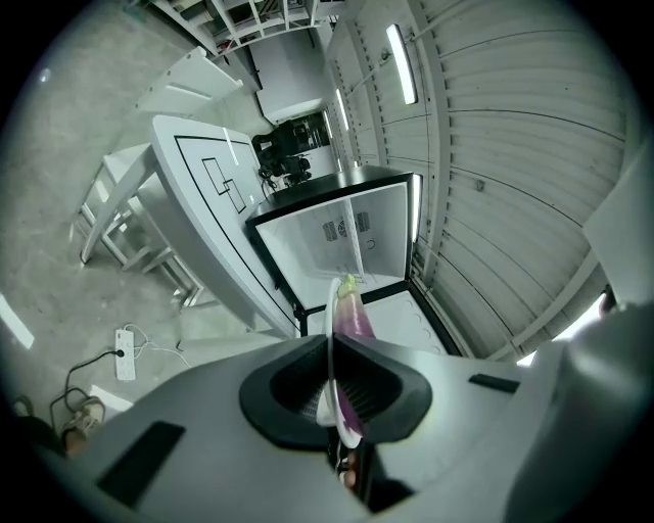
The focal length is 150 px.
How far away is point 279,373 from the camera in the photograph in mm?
57

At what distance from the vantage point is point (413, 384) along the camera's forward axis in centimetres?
4.6

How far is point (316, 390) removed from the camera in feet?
0.285

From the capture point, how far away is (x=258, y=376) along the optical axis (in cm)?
5.2

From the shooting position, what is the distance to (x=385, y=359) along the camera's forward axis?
6.6 centimetres

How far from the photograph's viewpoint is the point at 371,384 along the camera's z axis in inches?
2.59

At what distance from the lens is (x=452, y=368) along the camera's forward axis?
0.050 meters

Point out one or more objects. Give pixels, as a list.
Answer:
- corded power strip [129,355]

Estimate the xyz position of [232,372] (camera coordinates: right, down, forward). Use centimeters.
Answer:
(-4.2, 5.0, 5.2)

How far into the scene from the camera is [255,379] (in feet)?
0.165
